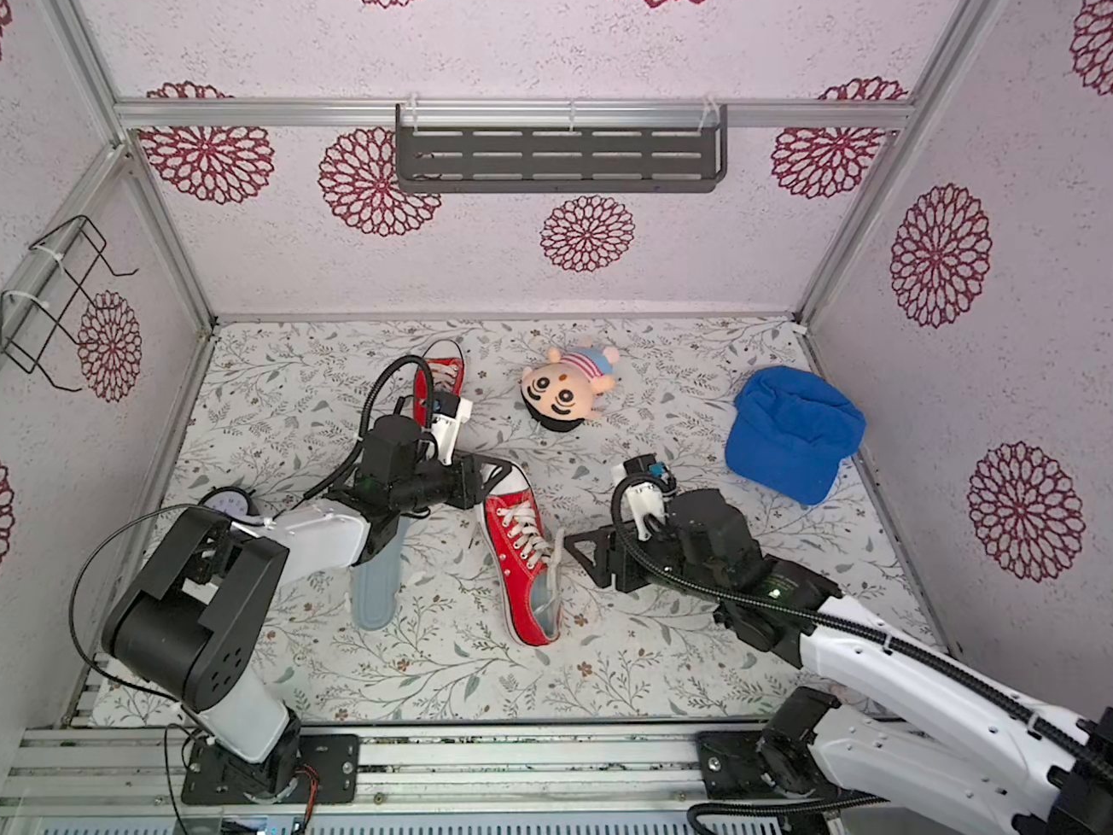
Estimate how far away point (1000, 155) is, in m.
0.822
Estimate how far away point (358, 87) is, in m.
0.937
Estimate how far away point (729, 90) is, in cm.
93.9
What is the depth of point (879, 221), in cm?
107.5
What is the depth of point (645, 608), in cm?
88.4
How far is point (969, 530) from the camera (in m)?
0.881
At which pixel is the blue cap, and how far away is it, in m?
(790, 435), 1.023 m
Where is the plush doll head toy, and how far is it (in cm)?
(559, 394), 101.7 cm
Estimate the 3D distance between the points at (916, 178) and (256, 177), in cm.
104.5
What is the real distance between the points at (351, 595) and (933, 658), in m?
0.669
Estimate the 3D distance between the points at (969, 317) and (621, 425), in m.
0.512
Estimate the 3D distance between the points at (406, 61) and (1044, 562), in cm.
104.5
